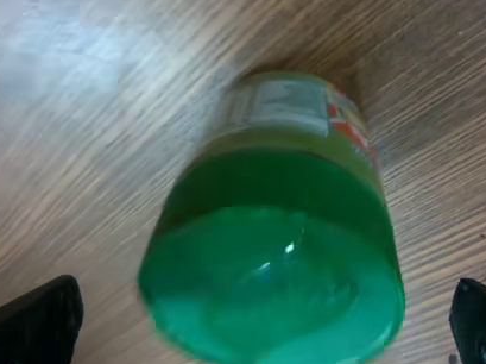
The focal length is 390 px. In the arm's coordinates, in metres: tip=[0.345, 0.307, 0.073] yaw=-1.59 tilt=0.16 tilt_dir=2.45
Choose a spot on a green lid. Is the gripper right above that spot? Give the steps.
Green lid: at (282, 237)
Where the gripper would land: (265, 295)
Offset right in the image ≈ 0.004 m
Offset up in the image ≈ 0.021 m
Image right, in the arm's axes = (cos(yaw), sin(yaw)) = (cos(-1.59), sin(-1.59)) = (-0.019, -1.000)
Image up, in the arm's axes = (-sin(yaw), cos(yaw)) = (1.000, -0.019)
Move = offset right × image right + offset up × image up = 0.004 × (-0.019, -1.000) + 0.021 × (1.000, -0.019) = (0.021, -0.004) m
New position = tip + move = (0.345, 0.307) + (0.021, -0.004) = (0.366, 0.303) m
Distance to move = √(0.021² + (-0.004)²) = 0.021 m
Lined up (within 0.02 m)? 0.021 ≥ 0.02, so no
